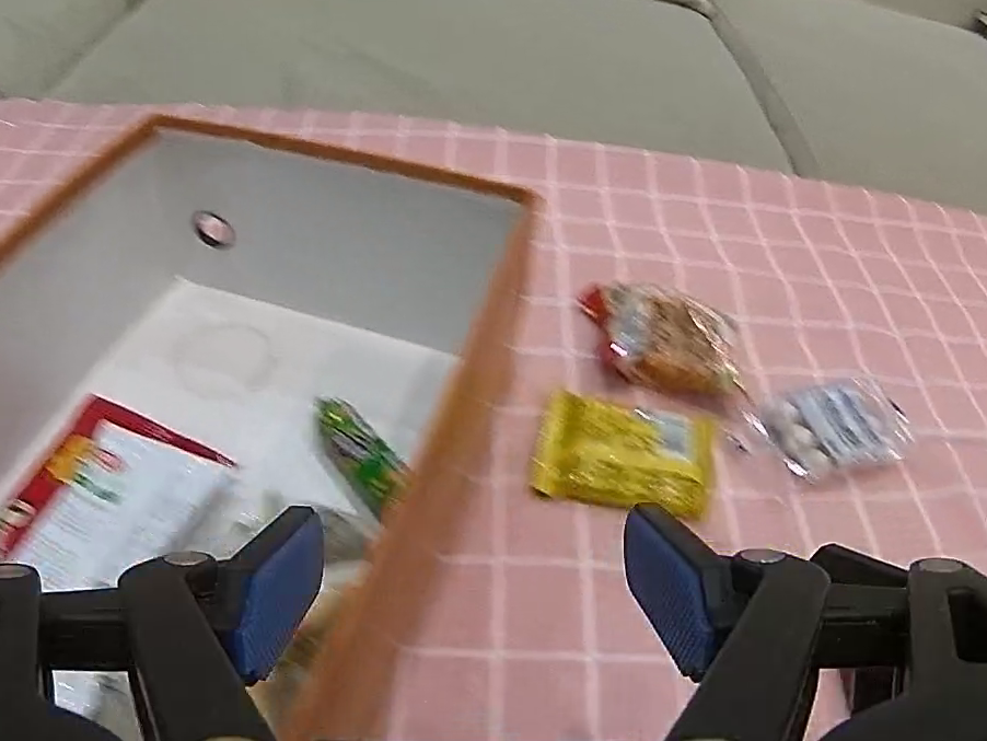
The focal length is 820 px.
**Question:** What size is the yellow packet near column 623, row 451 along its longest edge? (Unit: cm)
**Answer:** 8.8 cm, roughly.

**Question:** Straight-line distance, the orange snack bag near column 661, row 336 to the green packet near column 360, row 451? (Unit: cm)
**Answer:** About 17.1 cm.

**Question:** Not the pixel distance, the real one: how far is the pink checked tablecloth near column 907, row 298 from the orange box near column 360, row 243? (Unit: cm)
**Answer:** Looks like 38.2 cm.

